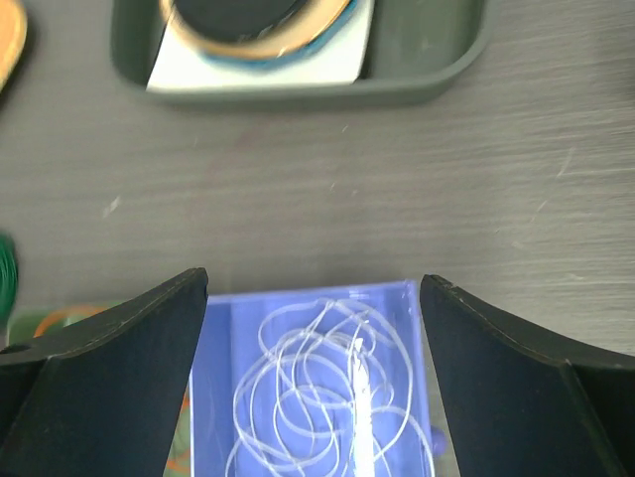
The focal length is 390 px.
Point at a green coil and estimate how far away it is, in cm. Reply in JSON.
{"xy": [7, 252], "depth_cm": 41.5}
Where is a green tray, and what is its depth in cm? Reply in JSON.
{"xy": [424, 42], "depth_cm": 35.8}
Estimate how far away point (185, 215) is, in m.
0.386
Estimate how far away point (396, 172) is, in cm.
34.9
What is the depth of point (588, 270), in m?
0.303
